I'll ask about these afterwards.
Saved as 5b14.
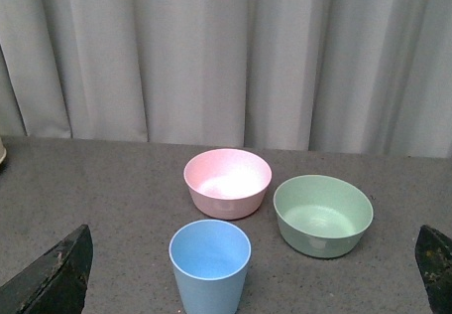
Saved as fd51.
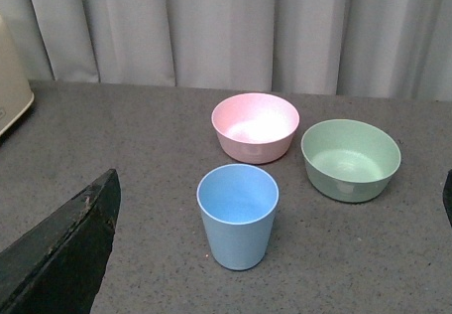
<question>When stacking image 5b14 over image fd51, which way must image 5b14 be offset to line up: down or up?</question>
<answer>up</answer>
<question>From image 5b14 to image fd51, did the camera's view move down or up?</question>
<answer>down</answer>
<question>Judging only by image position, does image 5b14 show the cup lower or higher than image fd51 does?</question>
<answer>lower</answer>
